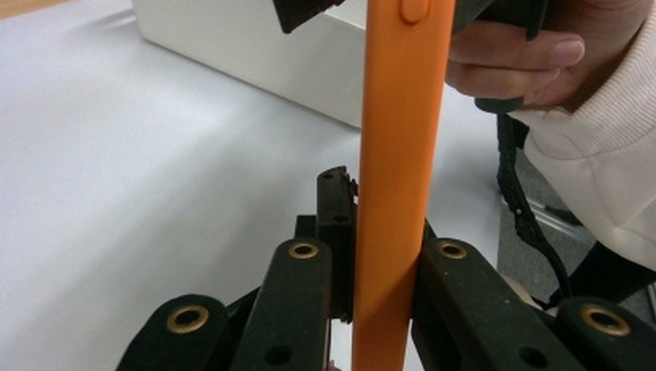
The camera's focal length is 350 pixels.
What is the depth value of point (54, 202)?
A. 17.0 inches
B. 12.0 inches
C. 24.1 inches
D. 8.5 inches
D
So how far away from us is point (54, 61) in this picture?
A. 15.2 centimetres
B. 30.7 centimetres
B
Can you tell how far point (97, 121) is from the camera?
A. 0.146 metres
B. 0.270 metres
B
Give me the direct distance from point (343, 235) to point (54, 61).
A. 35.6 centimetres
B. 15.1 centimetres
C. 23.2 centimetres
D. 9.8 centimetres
A
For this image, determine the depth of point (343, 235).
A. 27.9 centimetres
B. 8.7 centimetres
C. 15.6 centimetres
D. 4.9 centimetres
B
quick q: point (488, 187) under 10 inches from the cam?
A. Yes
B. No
B
